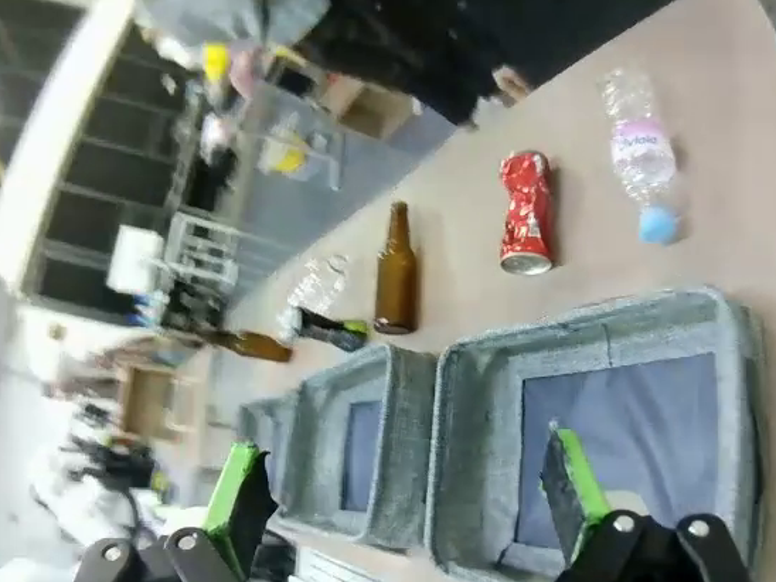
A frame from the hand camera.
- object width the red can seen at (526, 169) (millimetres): 46
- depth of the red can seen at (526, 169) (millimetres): 506
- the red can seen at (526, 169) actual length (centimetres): 13
